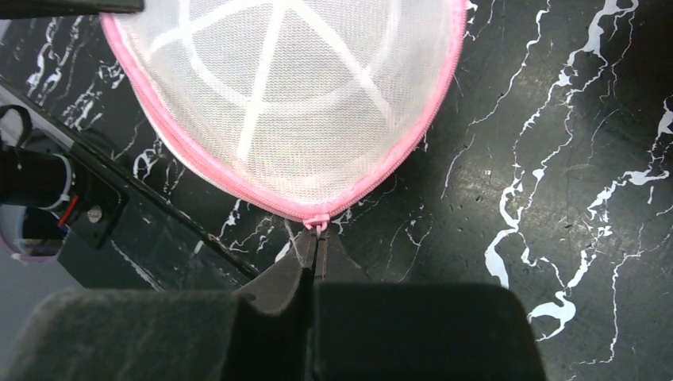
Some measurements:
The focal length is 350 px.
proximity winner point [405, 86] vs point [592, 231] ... point [405, 86]
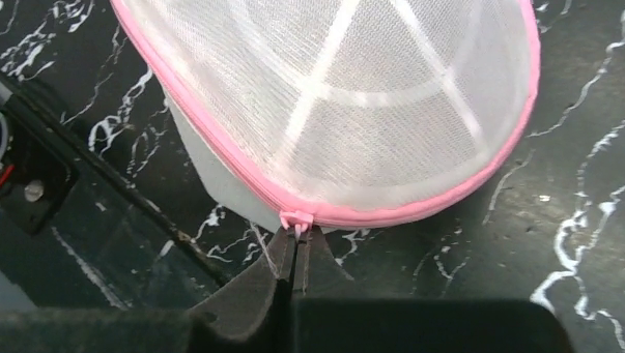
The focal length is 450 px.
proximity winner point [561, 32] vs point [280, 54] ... point [280, 54]
